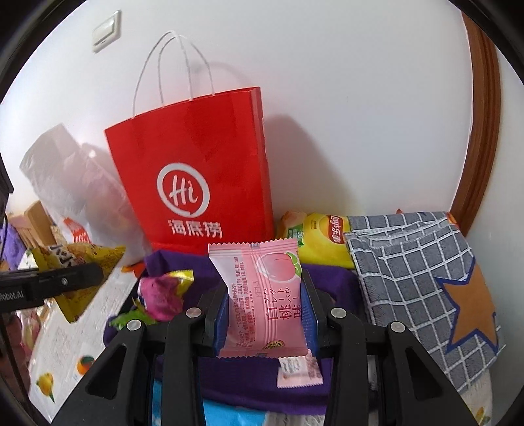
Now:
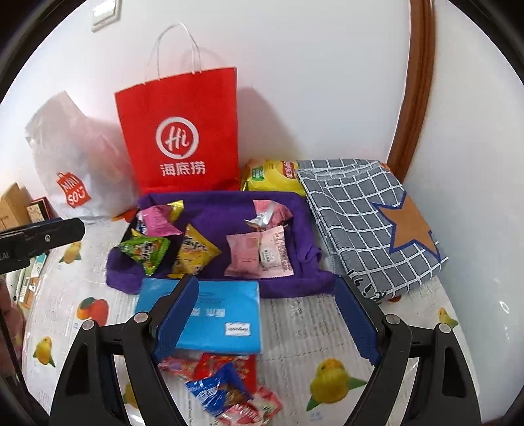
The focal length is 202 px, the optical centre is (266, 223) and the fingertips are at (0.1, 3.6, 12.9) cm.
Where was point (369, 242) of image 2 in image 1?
[426, 342]
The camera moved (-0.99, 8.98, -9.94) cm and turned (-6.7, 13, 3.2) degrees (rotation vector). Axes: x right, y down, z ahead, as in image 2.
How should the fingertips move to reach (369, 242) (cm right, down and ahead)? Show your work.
Same point in image 1: (426, 342)
Lens distortion: too large to triangulate
Depth ≈ 32.7 cm
Right of the camera ≈ 18.5 cm
Down from the camera ≈ 3.5 cm
Offset = (right, down, depth) − fingertips = (18.5, 3.5, 32.7) − (0.1, 3.6, 12.9) = (18.4, -0.1, 19.8) cm
If I closed now, would that point be between the fingertips? no
